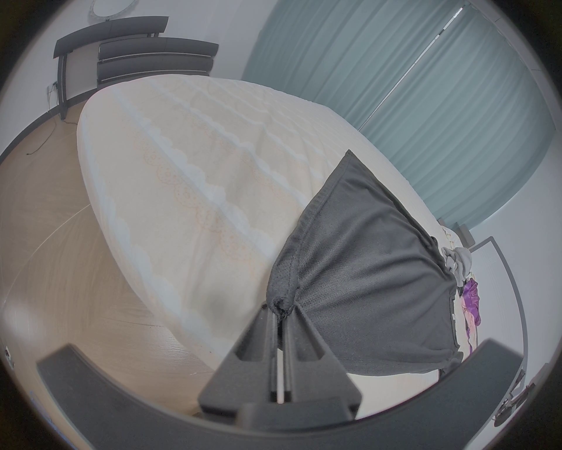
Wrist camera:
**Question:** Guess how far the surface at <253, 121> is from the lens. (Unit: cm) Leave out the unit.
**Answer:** 22.4

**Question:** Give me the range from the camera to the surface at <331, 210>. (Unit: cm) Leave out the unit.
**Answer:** 17.9

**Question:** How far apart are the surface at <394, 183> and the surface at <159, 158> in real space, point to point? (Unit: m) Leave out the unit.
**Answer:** 0.733

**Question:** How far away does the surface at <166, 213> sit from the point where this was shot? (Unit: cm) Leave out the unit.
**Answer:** 9.5

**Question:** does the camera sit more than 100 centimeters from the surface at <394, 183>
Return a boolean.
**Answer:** False

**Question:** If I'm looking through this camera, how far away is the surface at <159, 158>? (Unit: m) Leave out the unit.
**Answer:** 0.111

